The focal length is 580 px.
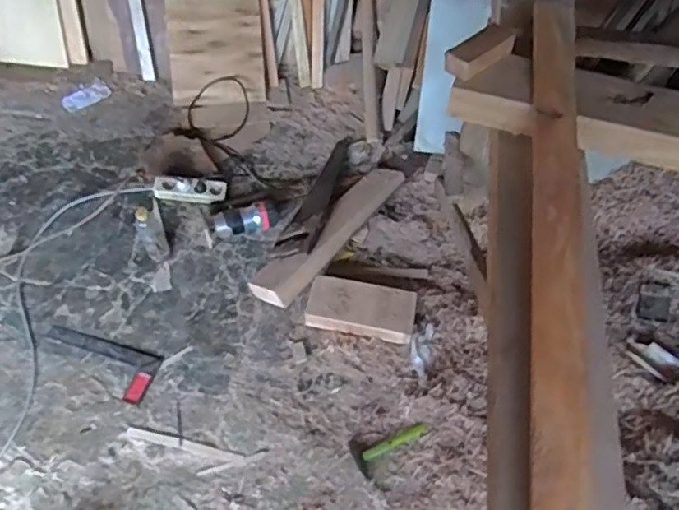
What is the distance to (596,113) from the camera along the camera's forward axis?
854 mm

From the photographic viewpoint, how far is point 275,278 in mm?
1450

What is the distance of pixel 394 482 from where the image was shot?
125.4 cm

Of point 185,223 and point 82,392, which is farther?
point 185,223

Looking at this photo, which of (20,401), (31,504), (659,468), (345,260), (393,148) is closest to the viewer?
(659,468)

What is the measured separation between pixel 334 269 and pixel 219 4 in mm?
977

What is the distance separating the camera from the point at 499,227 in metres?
0.827

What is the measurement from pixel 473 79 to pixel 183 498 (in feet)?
3.327

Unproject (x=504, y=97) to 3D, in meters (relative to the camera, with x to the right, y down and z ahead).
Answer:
(0.252, -0.241, 0.889)

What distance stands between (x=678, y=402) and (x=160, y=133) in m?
1.543

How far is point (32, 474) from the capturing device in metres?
1.250

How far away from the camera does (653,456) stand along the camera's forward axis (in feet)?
3.516

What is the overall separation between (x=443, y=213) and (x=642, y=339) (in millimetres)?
610

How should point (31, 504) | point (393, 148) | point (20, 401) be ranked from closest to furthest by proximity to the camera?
point (31, 504) < point (20, 401) < point (393, 148)

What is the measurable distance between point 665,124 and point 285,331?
3.088 feet

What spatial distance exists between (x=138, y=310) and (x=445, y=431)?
2.654 feet

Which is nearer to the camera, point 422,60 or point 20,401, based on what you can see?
point 20,401

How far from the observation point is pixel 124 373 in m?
1.378

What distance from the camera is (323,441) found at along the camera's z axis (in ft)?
4.284

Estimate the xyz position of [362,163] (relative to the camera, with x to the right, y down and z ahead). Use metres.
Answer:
(0.068, -0.276, 1.755)

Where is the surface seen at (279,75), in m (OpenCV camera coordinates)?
(-0.201, -0.607, 1.967)

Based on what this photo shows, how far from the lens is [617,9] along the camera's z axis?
5.087 ft

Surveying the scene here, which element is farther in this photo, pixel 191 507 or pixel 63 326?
pixel 63 326
